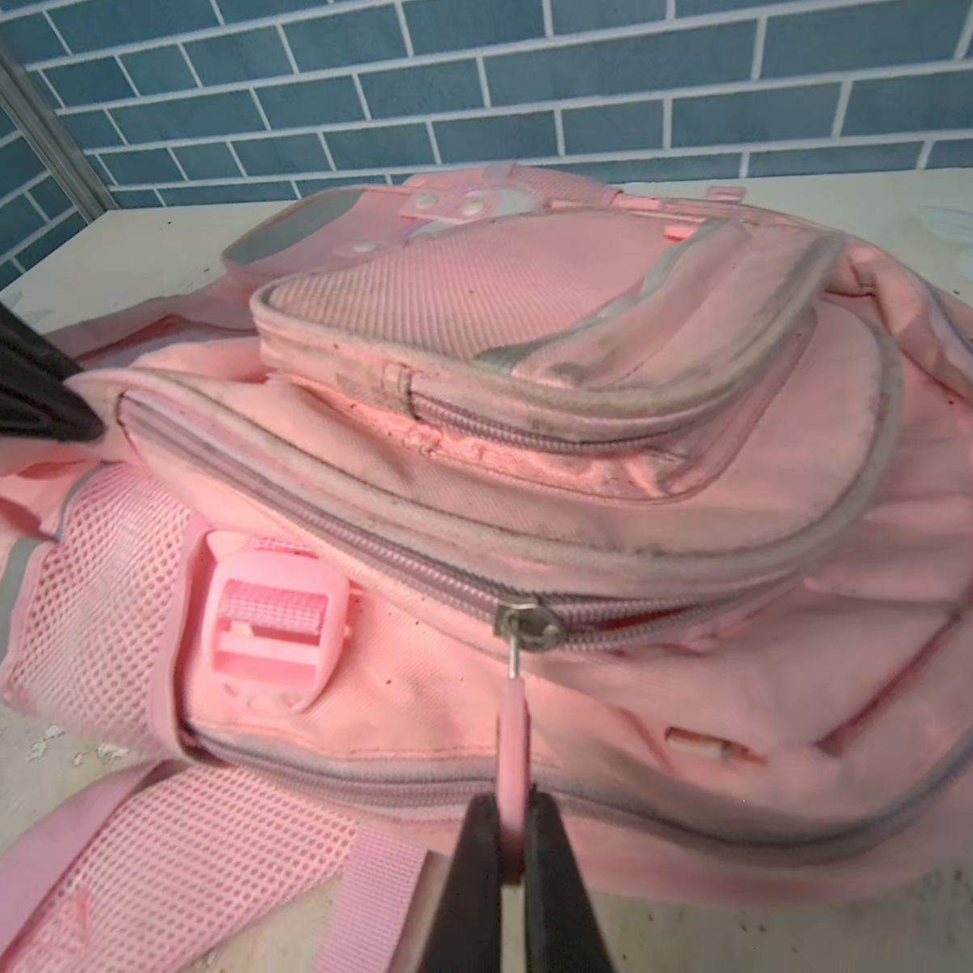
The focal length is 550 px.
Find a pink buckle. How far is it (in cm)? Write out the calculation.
Position in the image: (278, 599)
Opposite edges: (202, 620), (348, 630)
Span in pixels = √((348 − 202)² + (630 − 620)²) = 146 px
Physical span ≈ 4.2 cm
Depth = focal length × physical span ÷ span in pixels = 550 × 4.2 ÷ 146 = 15.8 cm
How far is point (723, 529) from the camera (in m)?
0.142
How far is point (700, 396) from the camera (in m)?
0.146
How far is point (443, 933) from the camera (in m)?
0.066
